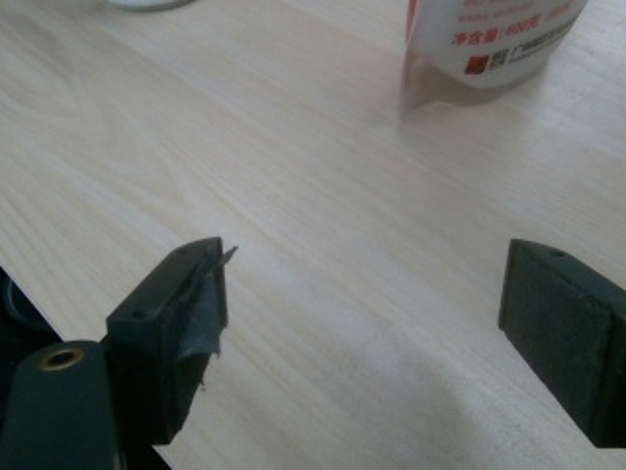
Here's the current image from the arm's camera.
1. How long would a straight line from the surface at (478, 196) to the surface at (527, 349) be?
8.7 cm.
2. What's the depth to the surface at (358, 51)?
21.3 cm.
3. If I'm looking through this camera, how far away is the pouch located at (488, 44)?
16.0 cm.
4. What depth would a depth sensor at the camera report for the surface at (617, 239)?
15.3 cm.
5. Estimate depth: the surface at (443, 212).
16.2 cm.
